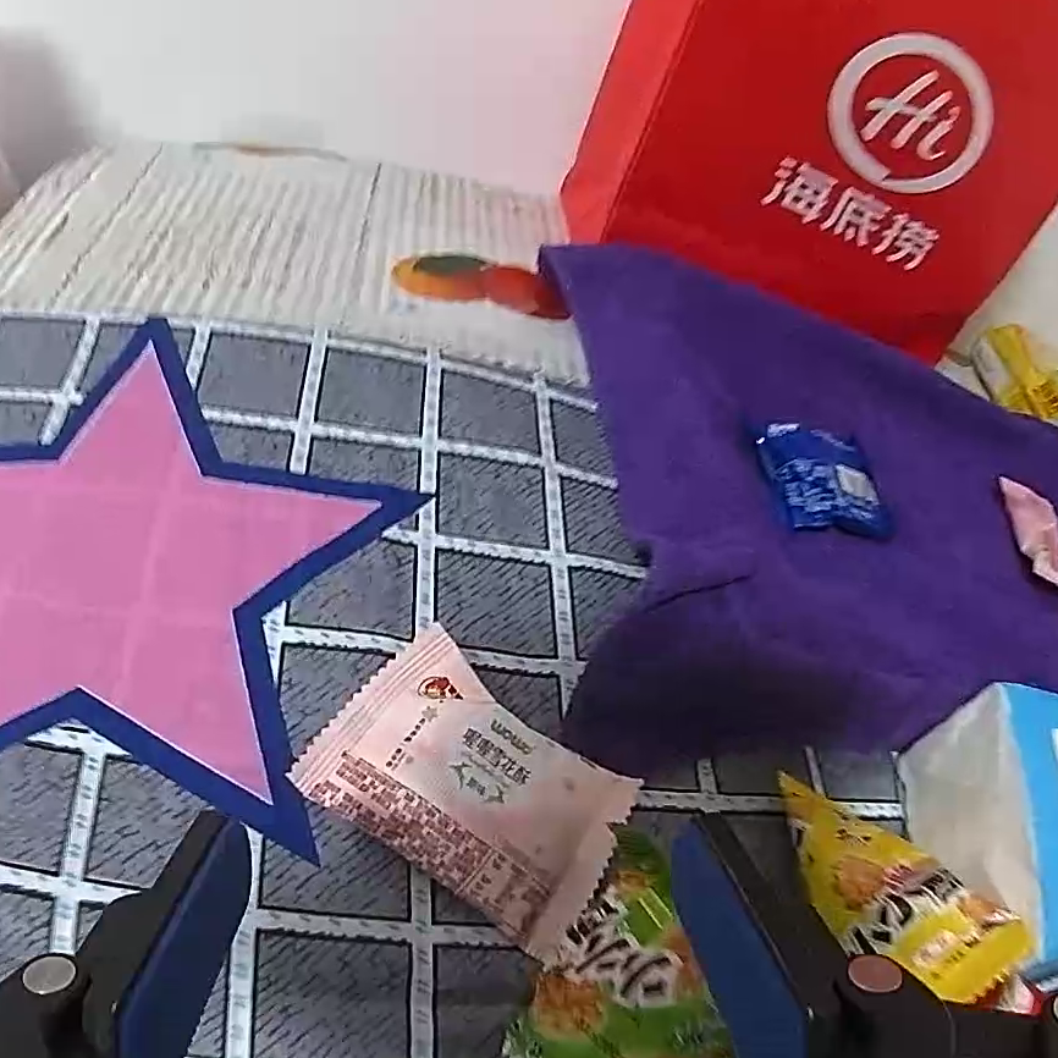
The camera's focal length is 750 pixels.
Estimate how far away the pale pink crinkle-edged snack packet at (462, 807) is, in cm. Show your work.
Real size ≈ 4.3 cm
Edges: (421, 867), (523, 723)
Size in the image = √((523 - 421)² + (867 - 723)²) = 176 px
Depth = focal length × real size / size in the image = 750 × 4.3 / 176 = 18.3 cm
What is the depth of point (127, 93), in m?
0.315
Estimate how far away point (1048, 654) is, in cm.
28.3
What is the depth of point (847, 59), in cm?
21.5
